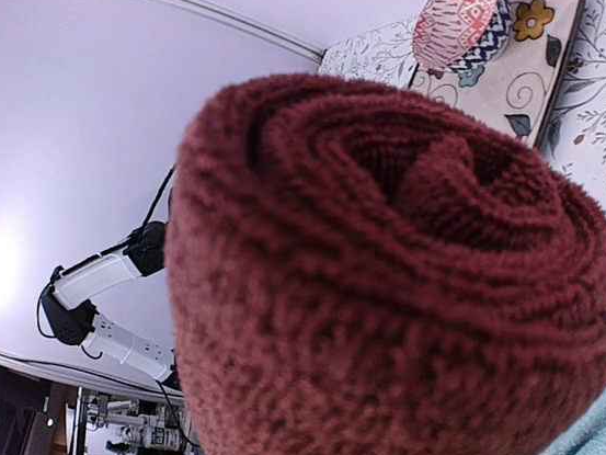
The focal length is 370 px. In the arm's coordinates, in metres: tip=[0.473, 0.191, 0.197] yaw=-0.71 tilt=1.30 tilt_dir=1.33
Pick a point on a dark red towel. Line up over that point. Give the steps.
Dark red towel: at (399, 317)
Where the gripper would land: (588, 397)
Gap right in the image ≈ 0.065 m (as if seen from straight overhead; perspective puts the point's pixel left of the landing spot)
Gap up in the image ≈ 0.004 m
Image right, in the arm's axes = (cos(yaw), sin(yaw)) = (cos(-0.71), sin(-0.71)) = (0.758, -0.652)
Image up, in the arm's axes = (-sin(yaw), cos(yaw)) = (0.652, 0.758)
Move = gap right × image right + gap up × image up = 0.065 × (0.758, -0.652) + 0.004 × (0.652, 0.758) = (0.052, -0.039) m
New position = tip + move = (0.473, 0.191) + (0.052, -0.039) = (0.525, 0.152) m
Length of the move = √(0.052² + (-0.039)²) = 0.065 m
Lined up to begin with (within 0.02 m)? 0.065 ≥ 0.02, so no
